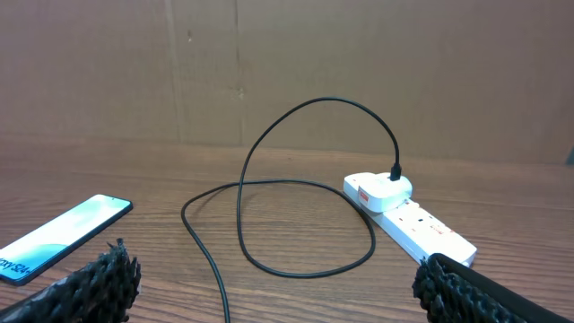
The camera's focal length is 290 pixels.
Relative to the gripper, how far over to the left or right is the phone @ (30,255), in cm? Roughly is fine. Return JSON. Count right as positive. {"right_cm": -30}
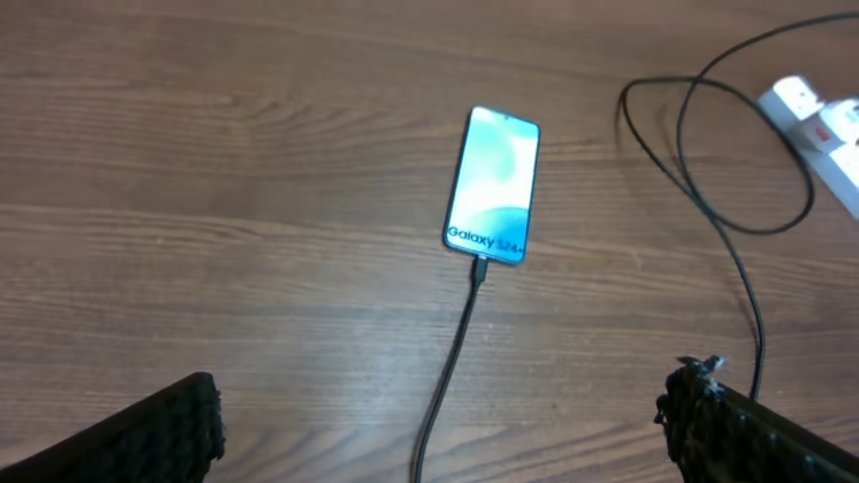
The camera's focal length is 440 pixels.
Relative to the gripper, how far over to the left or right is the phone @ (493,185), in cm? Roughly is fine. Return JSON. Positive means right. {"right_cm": 6}
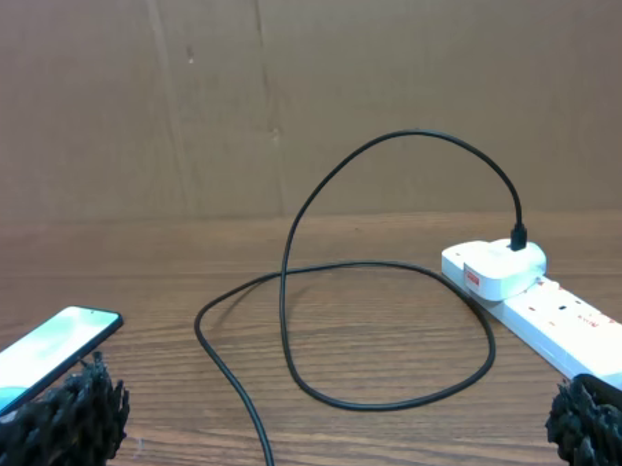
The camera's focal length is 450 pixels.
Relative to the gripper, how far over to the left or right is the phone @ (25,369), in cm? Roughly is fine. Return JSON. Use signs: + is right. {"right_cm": -28}
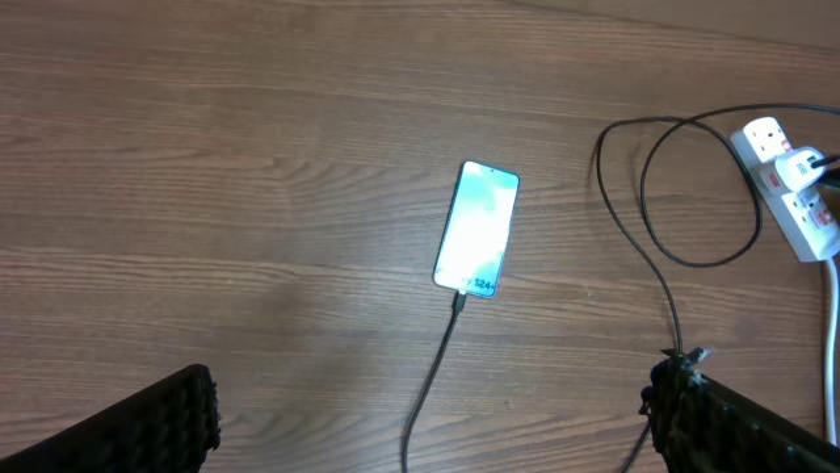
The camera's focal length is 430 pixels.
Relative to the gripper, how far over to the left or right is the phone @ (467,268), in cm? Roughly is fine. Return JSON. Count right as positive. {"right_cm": 6}
